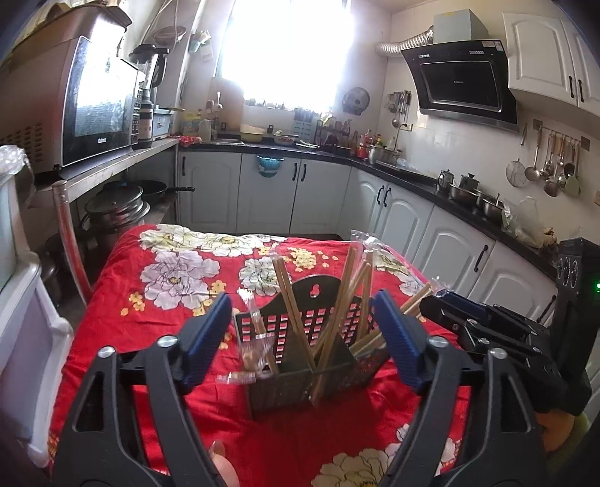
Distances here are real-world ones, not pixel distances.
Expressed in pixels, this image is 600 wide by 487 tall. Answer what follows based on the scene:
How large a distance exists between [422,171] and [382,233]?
2.421ft

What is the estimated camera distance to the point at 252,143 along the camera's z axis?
160.0 centimetres

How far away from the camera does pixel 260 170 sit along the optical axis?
1456 mm

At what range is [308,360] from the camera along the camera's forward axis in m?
0.221

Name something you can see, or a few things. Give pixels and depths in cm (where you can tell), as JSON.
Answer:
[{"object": "black counter", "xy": [431, 191], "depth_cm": 107.0}, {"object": "black perforated utensil holder", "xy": [315, 348]}, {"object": "red floral tablecloth", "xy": [150, 307], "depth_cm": 32.8}]

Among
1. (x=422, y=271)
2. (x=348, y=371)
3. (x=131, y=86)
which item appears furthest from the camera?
(x=422, y=271)

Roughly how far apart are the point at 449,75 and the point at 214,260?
1765 mm

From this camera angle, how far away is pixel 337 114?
1.959m

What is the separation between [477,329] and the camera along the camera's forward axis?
0.107 metres

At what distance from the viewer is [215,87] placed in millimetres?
1545

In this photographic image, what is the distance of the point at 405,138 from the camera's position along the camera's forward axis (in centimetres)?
178.7

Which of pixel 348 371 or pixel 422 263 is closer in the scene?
pixel 348 371

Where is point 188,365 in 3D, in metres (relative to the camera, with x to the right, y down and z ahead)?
(-0.040, 0.045, 0.067)

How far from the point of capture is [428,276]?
3.423ft

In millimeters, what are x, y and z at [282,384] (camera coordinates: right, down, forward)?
(-16, 141, 193)

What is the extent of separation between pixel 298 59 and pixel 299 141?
0.869 metres

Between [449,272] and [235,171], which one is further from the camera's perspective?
[235,171]

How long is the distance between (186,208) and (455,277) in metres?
1.645
